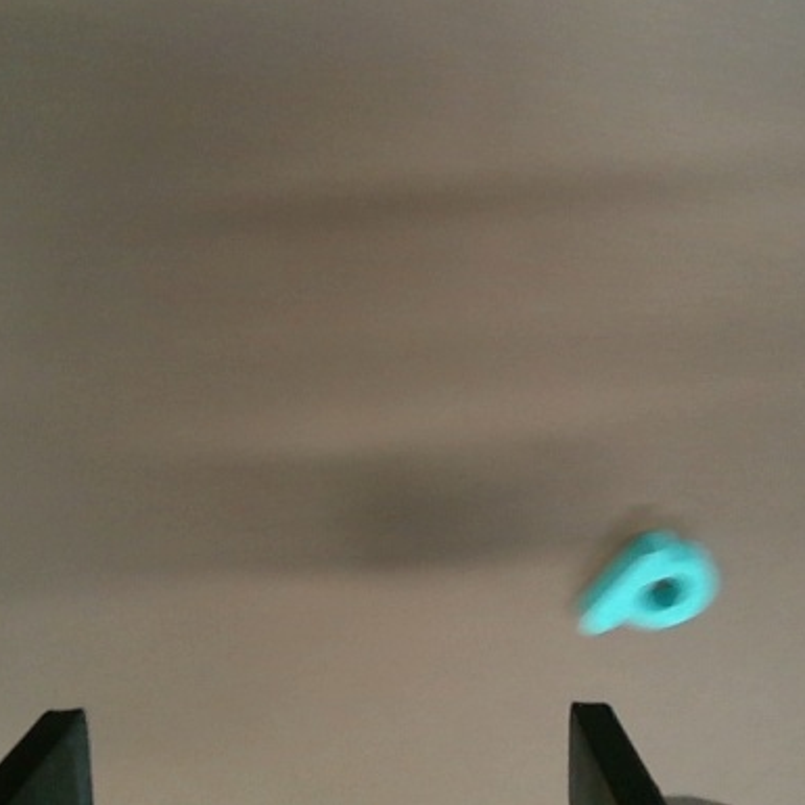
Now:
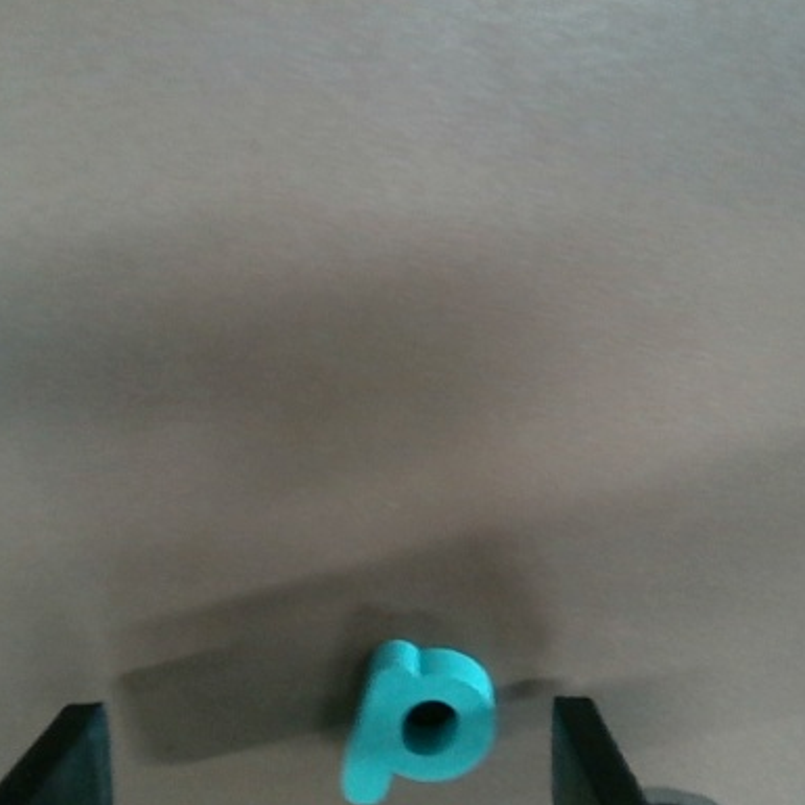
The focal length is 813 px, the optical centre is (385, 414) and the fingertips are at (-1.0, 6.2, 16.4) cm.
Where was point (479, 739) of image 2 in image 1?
[698, 602]
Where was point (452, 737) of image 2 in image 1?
[674, 602]
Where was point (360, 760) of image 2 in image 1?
[601, 609]
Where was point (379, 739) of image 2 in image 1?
[628, 595]
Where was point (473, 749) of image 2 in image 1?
[690, 609]
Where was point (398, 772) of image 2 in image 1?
[626, 619]
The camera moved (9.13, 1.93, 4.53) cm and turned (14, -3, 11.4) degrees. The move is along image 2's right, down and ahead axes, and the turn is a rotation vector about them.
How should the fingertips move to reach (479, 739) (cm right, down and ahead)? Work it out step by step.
Same point in image 1: (698, 602)
Lens distortion: small
Without the rotation = (698, 602) rotated by (-14, 3, -11.4) degrees = (832, 754)
Shift in x = 832 - 479 = 353 px
Pixels from centre = 832 - 385 = 447 px
Depth = (focal length * move right - pixels from centre * move ahead) / shift = (813 * 9.13 - 447 * 4.53) / 353 = (7422.69 - 2024.91) / 353 = 5397.78 / 353 = 15.3 cm
Right of the camera = (x - centre x) * depth / focal length = (479 - 385) * 15.3 / 813 = 1.8 cm
Down from the camera = (y - centre y) * depth / focal length = (739 - 414) * 15.3 / 813 = 6.1 cm
From the fingertips = (right, down, depth) - fingertips = (1.8, 6.1, 15.3) - (-1.0, 6.2, 16.4) = (2.8, -0.1, -1.1) cm
Would the fingertips close on that exact spot? maybe
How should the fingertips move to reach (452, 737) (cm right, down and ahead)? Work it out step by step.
Same point in image 1: (674, 602)
Lens distortion: small
Without the rotation = (674, 602) rotated by (-14, 3, -11.4) degrees = (806, 759)
Shift in x = 806 - 452 = 354 px
Pixels from centre = 806 - 385 = 421 px
Depth = (focal length * move right - pixels from centre * move ahead) / shift = (813 * 9.13 - 421 * 4.53) / 354 = (7422.69 - 1907.13) / 354 = 5515.56 / 354 = 15.6 cm
Right of the camera = (x - centre x) * depth / focal length = (452 - 385) * 15.6 / 813 = 1.3 cm
Down from the camera = (y - centre y) * depth / focal length = (737 - 414) * 15.6 / 813 = 6.2 cm
From the fingertips = (right, down, depth) - fingertips = (1.3, 6.2, 15.6) - (-1.0, 6.2, 16.4) = (2.3, 0.0, -0.8) cm
Would the fingertips close on that exact spot? maybe
